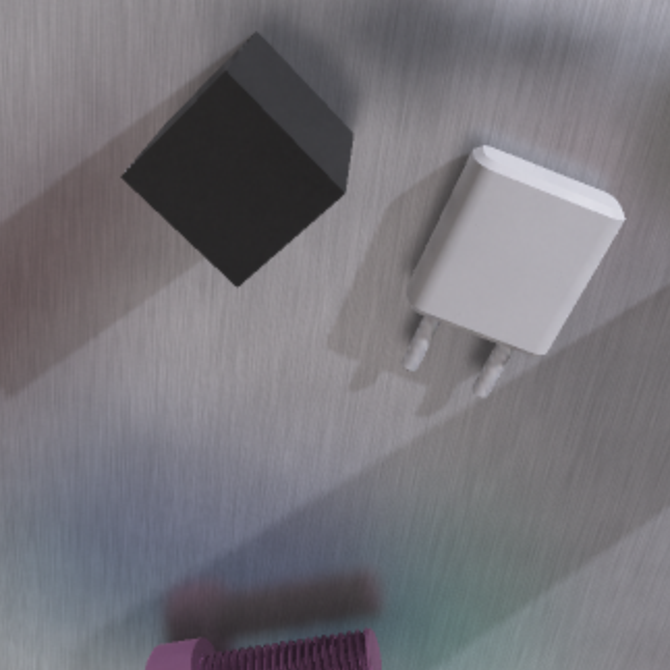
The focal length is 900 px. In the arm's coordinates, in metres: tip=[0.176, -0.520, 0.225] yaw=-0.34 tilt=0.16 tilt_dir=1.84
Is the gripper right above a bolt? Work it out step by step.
Bolt: at (274, 660)
Going straight down, the gripper lands at: (398, 141)
Error right in the picture: about -0.029 m
Error up in the picture: about -0.152 m
Picture right, in the arm's axes = (cos(yaw), sin(yaw)) = (cos(-0.34), sin(-0.34)) = (0.943, -0.333)
Picture up, in the arm's axes = (-sin(yaw), cos(yaw)) = (0.333, 0.943)
Move = error right * picture right + error up * picture up = -0.029 * (0.943, -0.333) + (-0.152) * (0.333, 0.943) = (-0.078, -0.134) m
New position = tip + move = (0.176, -0.520) + (-0.078, -0.134) = (0.098, -0.654) m
Length of the move = sqrt((-0.078)^2 + (-0.134)^2) = 0.155 m
Lined up (within 0.02 m)? 0.155 >= 0.02, so no
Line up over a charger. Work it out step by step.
Charger: at (509, 258)
Going straight down, the gripper lands at: (398, 141)
Error right in the picture: about 0.026 m
Error up in the picture: about -0.022 m
Picture right, in the arm's axes = (cos(yaw), sin(yaw)) = (cos(-0.34), sin(-0.34)) = (0.943, -0.333)
Picture up, in the arm's axes = (-sin(yaw), cos(yaw)) = (0.333, 0.943)
Move = error right * picture right + error up * picture up = 0.026 * (0.943, -0.333) + (-0.022) * (0.333, 0.943) = (0.017, -0.029) m
New position = tip + move = (0.176, -0.520) + (0.017, -0.029) = (0.193, -0.549) m
Length of the move = sqrt(0.017^2 + (-0.029)^2) = 0.034 m
Lined up before moving (within 0.02 m)? 0.034 >= 0.02, so no
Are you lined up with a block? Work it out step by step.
Block: at (245, 162)
Going straight down, the gripper lands at: (398, 141)
Error right in the picture: about -0.029 m
Error up in the picture: about 0.007 m (as if seen from straight overhead; perspective puts the point's pixel below the landing spot)
Picture right, in the arm's axes = (cos(yaw), sin(yaw)) = (cos(-0.34), sin(-0.34)) = (0.943, -0.333)
Picture up, in the arm's axes = (-sin(yaw), cos(yaw)) = (0.333, 0.943)
Move = error right * picture right + error up * picture up = -0.029 * (0.943, -0.333) + 0.007 * (0.333, 0.943) = (-0.025, 0.016) m
New position = tip + move = (0.176, -0.520) + (-0.025, 0.016) = (0.151, -0.504) m
Length of the move = sqrt((-0.025)^2 + 0.016^2) = 0.030 m
Lined up (within 0.02 m)? 0.030 >= 0.02, so no
